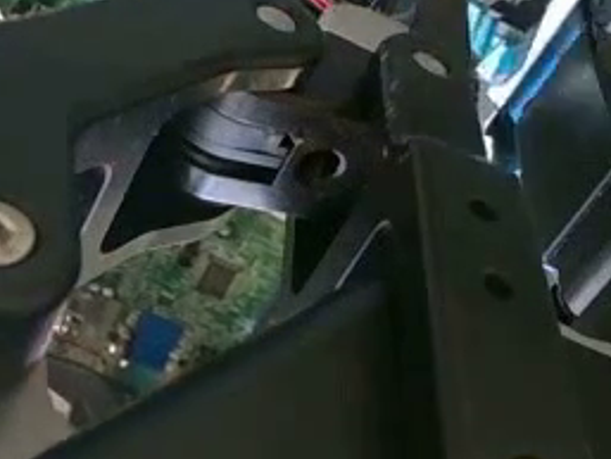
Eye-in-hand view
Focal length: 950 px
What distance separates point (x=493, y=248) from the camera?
Approx. 0.085 m
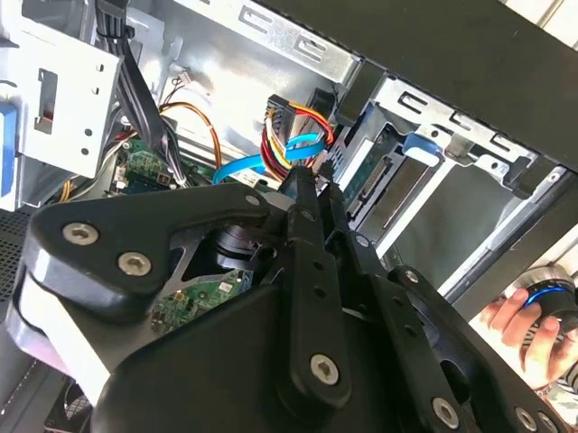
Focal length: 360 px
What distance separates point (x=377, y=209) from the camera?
Approx. 0.192 m
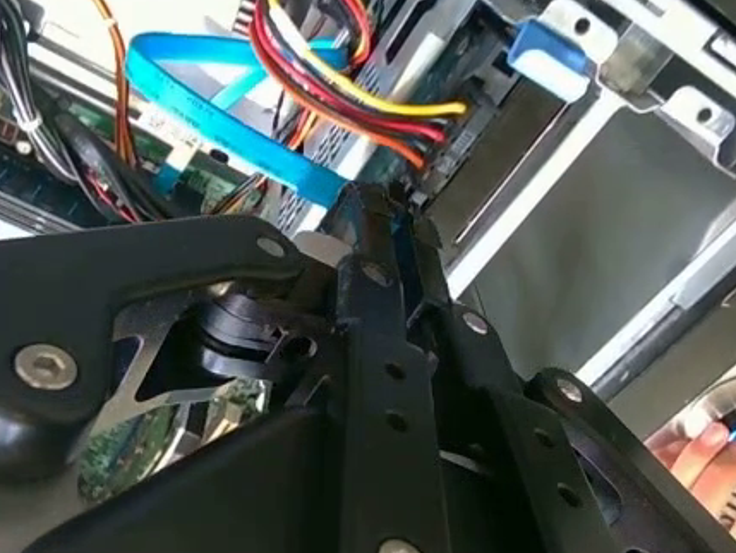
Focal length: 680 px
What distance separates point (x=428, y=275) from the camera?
Approx. 0.135 m
